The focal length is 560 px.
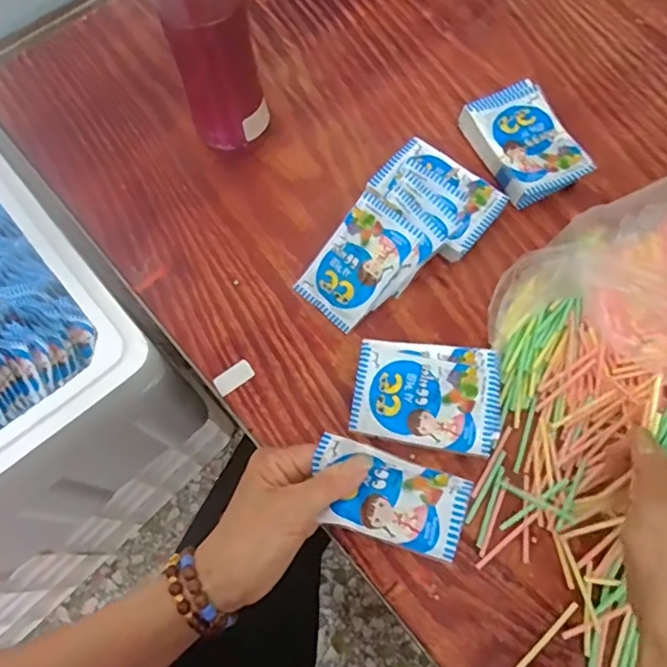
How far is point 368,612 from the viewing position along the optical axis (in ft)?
3.140

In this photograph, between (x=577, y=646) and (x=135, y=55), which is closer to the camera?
(x=577, y=646)

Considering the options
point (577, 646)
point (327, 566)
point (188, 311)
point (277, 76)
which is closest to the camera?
point (577, 646)

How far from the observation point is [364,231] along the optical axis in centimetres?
46.8

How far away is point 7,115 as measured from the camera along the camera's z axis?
562 mm

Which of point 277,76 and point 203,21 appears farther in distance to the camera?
point 277,76

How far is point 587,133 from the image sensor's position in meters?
0.541

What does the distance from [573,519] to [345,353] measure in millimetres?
212

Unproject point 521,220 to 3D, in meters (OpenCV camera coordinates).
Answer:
(0.171, -0.103, 0.510)

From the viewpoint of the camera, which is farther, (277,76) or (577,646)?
(277,76)

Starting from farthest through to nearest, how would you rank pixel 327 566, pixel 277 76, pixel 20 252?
pixel 327 566
pixel 20 252
pixel 277 76

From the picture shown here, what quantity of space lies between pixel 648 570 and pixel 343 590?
744mm

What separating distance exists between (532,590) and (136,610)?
10.54 inches

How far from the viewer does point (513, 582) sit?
1.321 feet

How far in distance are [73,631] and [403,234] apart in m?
0.358

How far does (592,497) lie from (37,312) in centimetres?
55.6

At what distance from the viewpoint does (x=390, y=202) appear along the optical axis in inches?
18.54

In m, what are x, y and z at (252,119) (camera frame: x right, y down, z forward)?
(-0.073, -0.191, 0.503)

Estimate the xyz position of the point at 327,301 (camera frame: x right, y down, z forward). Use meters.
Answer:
(-0.005, -0.027, 0.476)

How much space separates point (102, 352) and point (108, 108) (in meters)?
0.268

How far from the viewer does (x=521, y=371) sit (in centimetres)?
44.5

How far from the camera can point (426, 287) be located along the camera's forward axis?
0.483 meters

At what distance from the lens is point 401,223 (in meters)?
0.462
